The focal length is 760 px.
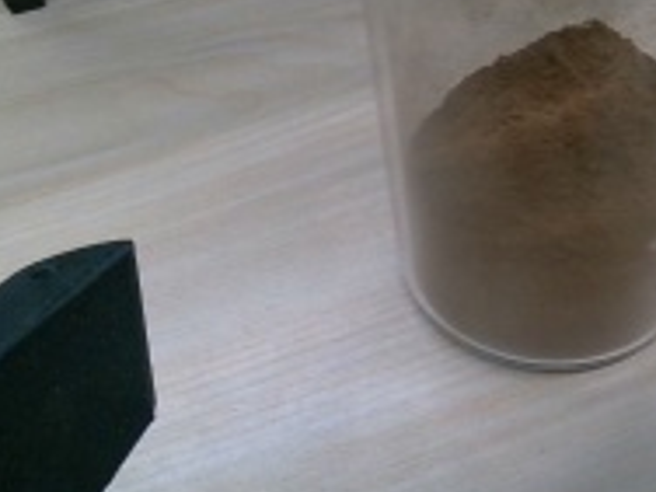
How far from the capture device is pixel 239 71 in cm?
23.2

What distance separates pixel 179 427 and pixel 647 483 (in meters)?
0.093

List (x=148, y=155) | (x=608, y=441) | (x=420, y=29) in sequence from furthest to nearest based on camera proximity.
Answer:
(x=148, y=155)
(x=608, y=441)
(x=420, y=29)

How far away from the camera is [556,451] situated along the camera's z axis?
0.143 meters

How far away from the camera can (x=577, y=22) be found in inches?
3.54

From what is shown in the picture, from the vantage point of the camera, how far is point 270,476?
0.150m

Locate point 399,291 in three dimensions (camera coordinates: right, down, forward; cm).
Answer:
(1.7, 1.0, 17.2)

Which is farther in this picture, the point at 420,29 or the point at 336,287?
the point at 336,287

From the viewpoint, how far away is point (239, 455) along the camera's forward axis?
154 mm

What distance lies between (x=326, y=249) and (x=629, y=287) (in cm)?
7.6

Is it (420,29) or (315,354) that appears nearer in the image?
(420,29)

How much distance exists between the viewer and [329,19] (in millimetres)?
244

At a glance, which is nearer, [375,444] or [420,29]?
[420,29]

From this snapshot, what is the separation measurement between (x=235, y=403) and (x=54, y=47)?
5.74 inches

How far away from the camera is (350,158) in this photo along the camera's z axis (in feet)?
0.663

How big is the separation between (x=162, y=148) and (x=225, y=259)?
46 millimetres

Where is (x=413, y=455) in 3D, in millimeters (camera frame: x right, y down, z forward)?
(17, 41, 147)

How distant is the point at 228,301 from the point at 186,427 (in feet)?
0.101

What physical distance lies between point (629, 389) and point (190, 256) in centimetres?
10.5

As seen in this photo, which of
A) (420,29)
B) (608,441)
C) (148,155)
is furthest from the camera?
(148,155)

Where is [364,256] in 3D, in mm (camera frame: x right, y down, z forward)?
(9, 2, 180)

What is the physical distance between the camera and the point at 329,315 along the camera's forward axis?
17.1 cm

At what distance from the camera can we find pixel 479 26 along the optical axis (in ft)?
0.312
